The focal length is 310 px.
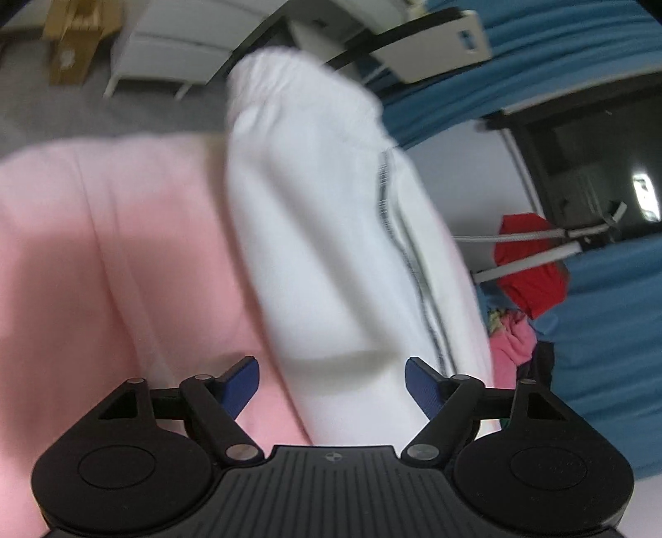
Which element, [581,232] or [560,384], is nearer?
[581,232]

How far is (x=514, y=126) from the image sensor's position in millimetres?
1292

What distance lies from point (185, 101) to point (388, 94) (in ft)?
2.817

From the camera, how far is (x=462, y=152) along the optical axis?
144.1 cm

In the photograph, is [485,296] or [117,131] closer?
[117,131]

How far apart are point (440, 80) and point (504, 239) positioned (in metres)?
0.949

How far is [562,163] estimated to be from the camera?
121.8 centimetres

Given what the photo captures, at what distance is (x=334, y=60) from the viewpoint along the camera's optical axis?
84.1cm

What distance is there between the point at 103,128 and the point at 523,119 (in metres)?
1.921

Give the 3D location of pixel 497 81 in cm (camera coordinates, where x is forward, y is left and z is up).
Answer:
(113.4, -84.6, 106.5)

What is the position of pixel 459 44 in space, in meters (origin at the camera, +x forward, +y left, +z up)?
(0.757, -0.449, 0.862)

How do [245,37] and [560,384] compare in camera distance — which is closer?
[245,37]

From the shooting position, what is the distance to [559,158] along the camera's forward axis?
122.2 centimetres

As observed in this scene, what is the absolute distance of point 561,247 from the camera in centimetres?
82.2

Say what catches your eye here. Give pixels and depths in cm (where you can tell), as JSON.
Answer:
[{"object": "red garment", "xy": [536, 288], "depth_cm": 106.2}, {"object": "cardboard box", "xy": [74, 45]}, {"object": "chair", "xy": [418, 45], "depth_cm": 77.2}, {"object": "pastel bedspread", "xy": [103, 248]}]

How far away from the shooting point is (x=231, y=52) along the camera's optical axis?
77.6cm

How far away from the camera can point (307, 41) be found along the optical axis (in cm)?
90.9

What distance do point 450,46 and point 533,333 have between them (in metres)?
1.288
